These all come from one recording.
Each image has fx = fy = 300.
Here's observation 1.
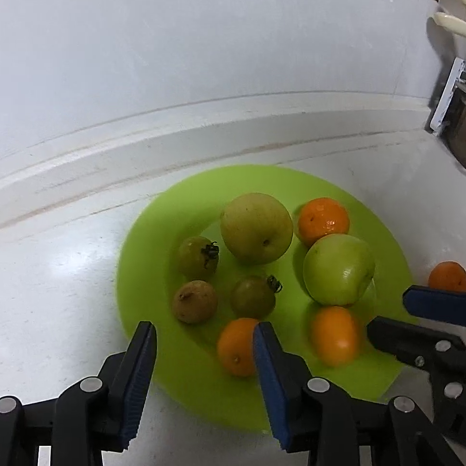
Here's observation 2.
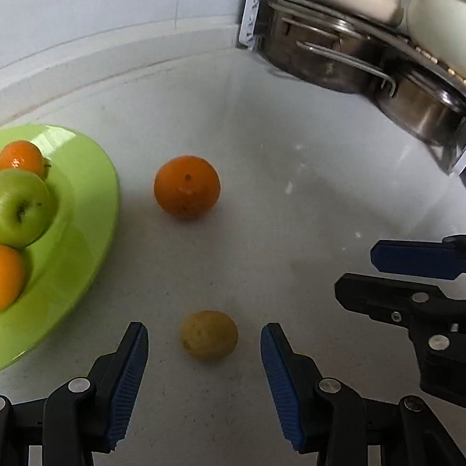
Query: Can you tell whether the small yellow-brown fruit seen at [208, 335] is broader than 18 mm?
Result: Yes.
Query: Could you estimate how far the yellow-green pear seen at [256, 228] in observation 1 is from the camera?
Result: Looks like 186 mm.
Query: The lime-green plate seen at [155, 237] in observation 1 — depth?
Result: The depth is 213 mm.
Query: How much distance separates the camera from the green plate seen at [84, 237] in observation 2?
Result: Depth: 166 mm.
